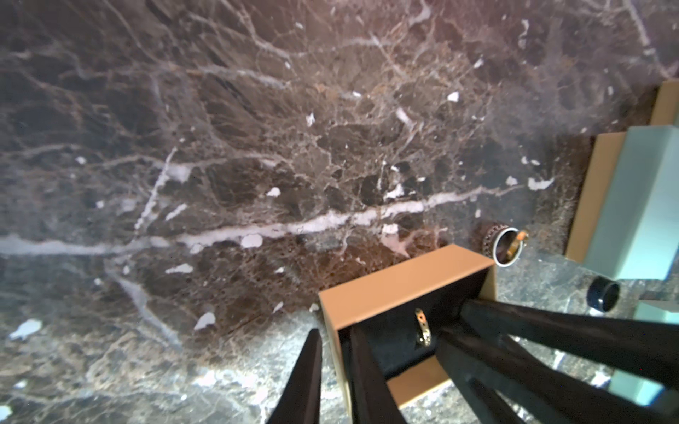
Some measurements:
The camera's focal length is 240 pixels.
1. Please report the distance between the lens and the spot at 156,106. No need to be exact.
82 mm
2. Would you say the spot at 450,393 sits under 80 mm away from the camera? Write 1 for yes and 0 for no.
0
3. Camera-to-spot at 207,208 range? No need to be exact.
91 mm
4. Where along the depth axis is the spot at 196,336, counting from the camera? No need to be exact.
98 mm
